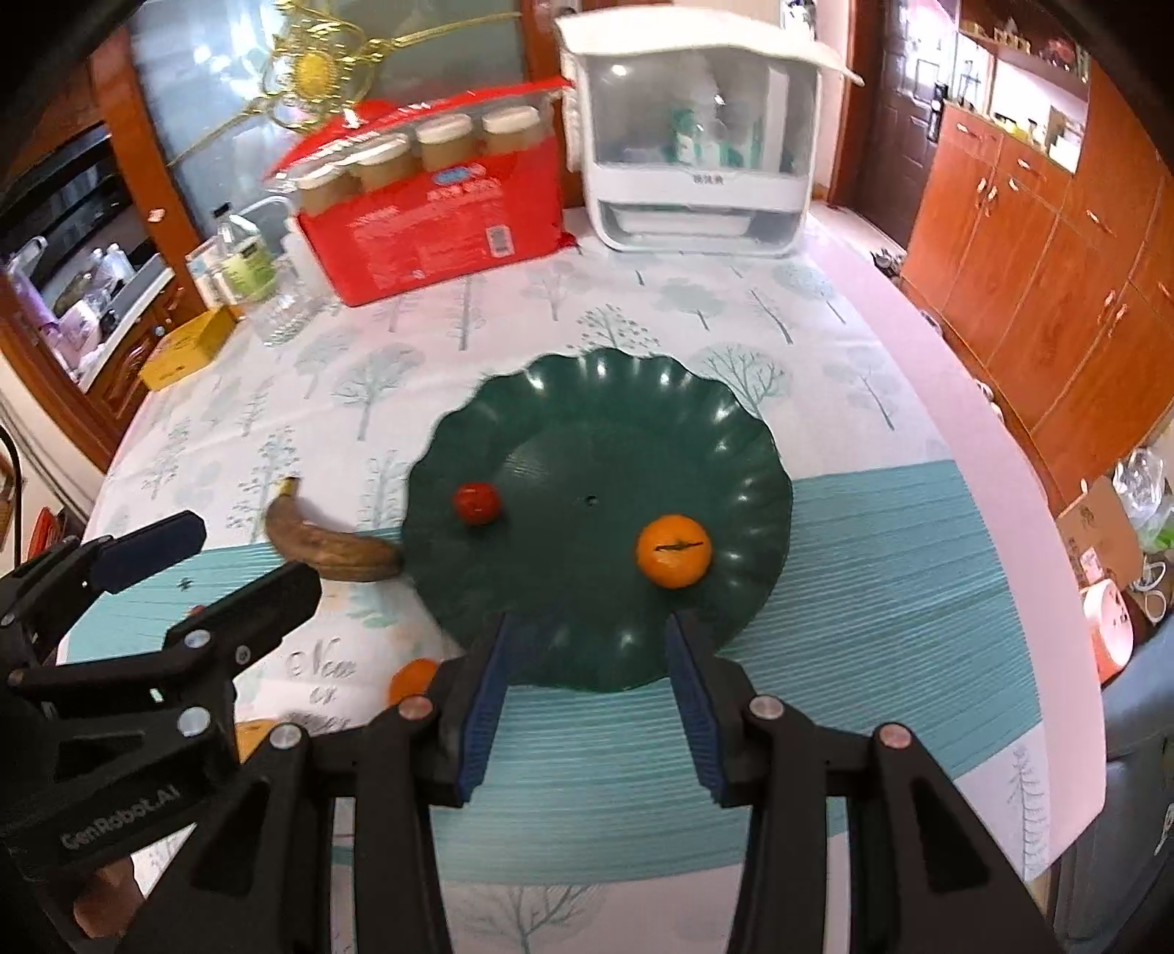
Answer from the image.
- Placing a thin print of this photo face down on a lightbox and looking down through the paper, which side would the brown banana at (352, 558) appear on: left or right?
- Right
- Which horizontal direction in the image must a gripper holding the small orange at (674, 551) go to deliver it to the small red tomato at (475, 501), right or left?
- Left
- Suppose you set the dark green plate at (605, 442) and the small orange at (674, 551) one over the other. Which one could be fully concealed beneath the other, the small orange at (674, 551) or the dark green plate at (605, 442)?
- The small orange
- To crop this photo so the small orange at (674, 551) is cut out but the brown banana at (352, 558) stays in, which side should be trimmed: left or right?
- Right
